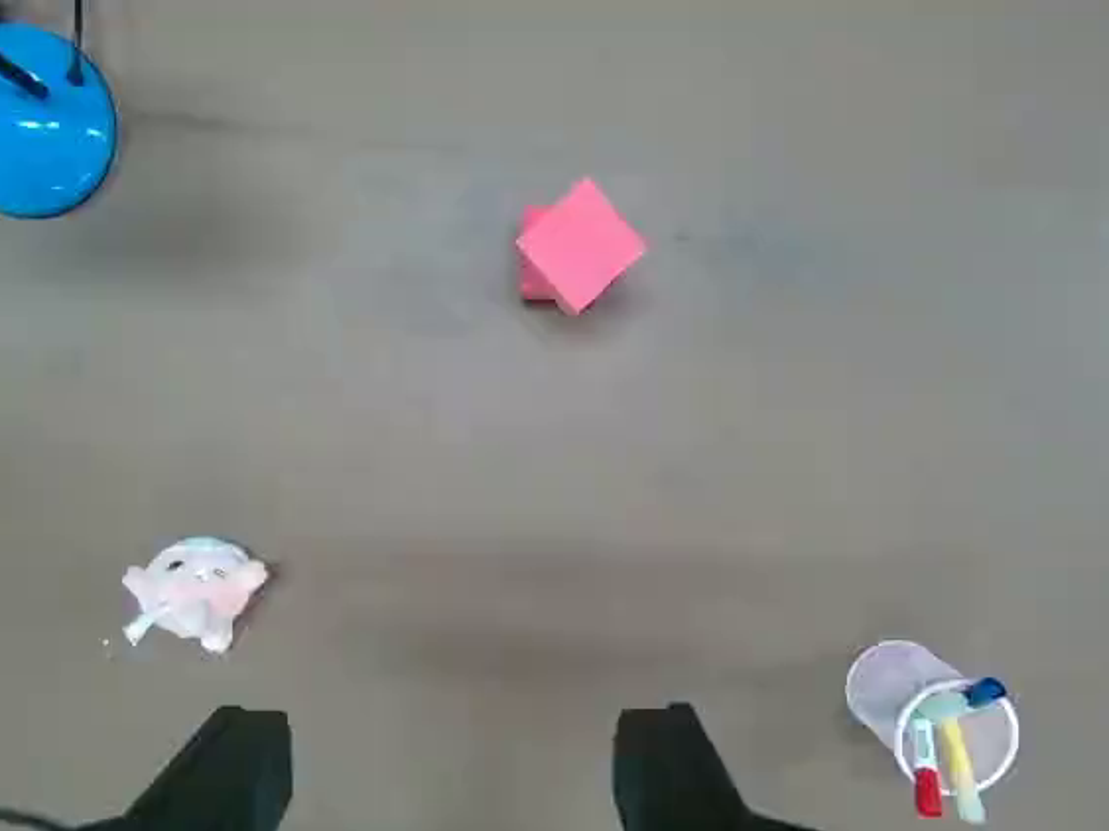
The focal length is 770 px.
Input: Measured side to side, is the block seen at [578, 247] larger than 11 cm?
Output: no
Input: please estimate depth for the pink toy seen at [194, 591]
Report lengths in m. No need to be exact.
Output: Somewhere near 0.56 m.
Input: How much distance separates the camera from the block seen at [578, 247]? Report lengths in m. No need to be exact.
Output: 0.48 m from the camera.
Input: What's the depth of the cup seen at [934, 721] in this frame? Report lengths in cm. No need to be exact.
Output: Looks like 54 cm.
